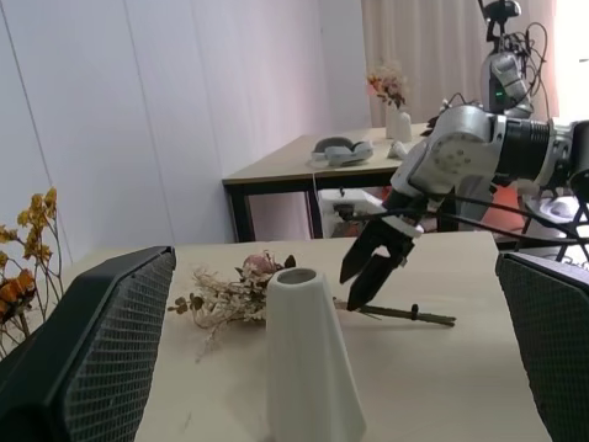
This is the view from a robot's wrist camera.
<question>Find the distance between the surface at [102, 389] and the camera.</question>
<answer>7 centimeters</answer>
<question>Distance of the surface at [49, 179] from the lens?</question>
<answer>93 centimeters</answer>
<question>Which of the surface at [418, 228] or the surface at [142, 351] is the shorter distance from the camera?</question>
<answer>The surface at [142, 351]</answer>
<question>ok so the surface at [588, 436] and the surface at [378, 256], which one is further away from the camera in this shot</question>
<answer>The surface at [378, 256]</answer>
